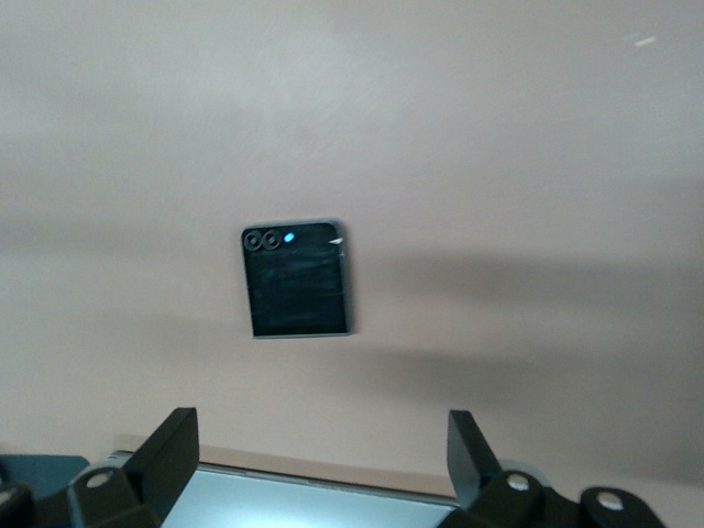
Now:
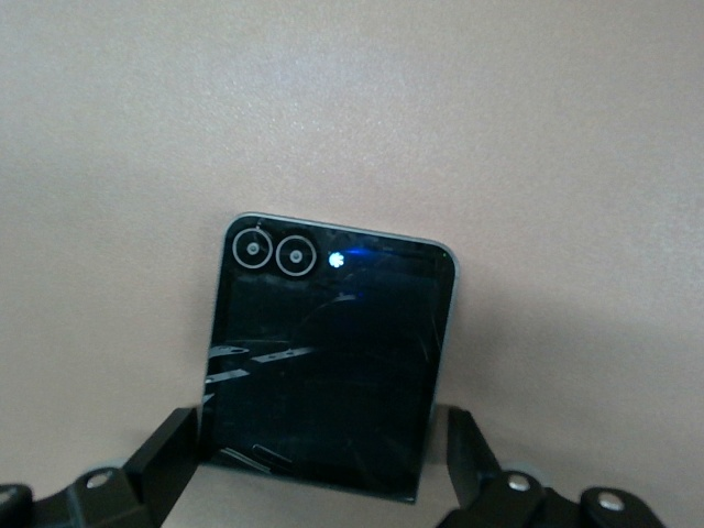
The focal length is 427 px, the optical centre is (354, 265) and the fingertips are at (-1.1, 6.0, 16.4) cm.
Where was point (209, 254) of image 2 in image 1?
[236, 248]
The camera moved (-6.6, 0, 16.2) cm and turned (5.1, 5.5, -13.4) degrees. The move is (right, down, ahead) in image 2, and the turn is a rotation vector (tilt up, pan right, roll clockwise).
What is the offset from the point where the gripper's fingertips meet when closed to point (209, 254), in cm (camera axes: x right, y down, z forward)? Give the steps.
Same point in image 1: (236, 248)
Lens distortion: small
Without the rotation = (236, 248) rotated by (-5.1, -5.5, 13.4) degrees = (194, 253)
Disparity in x = 194 - 209 = -15 px
Pixels from centre = 194 - 354 = -160 px
Depth = (focal length * move right - pixels from centre * move ahead) / disparity = (427 * (-6.6) - (-160) * 16.2) / (-15) = (-2818.2 - (-2592)) / (-15) = -226.2 / (-15) = 15.1 cm
Right of the camera = (x - centre x) * depth / focal length = (209 - 354) * 15.1 / 427 = -5.1 cm
Down from the camera = (y - centre y) * depth / focal length = (254 - 265) * 15.1 / 427 = -0.4 cm
From the fingertips = (right, down, depth) - fingertips = (-5.1, -0.4, 15.1) - (-1.1, 6.0, 16.4) = (-4.0, -6.4, -1.3) cm
Between the fingers? no
